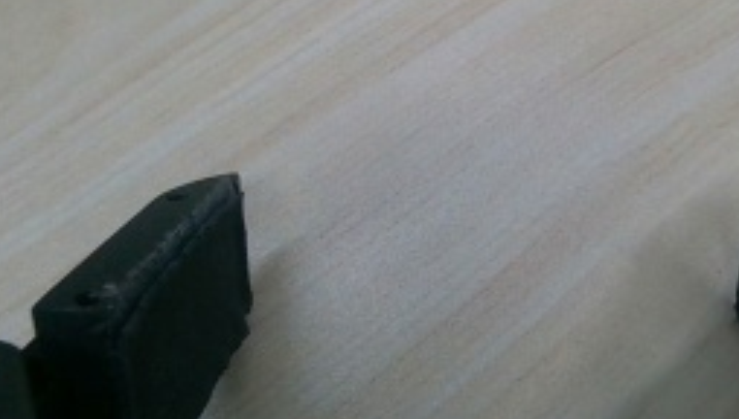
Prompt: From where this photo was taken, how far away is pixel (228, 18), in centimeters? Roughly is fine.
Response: 14 cm.

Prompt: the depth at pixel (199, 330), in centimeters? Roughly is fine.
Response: 7 cm.

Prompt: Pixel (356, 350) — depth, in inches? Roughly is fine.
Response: 4 in.

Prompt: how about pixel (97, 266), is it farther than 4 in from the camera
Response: Nope.

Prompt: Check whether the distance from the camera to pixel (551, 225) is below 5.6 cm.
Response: Nope.

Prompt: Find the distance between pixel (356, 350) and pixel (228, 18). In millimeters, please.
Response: 77 mm.

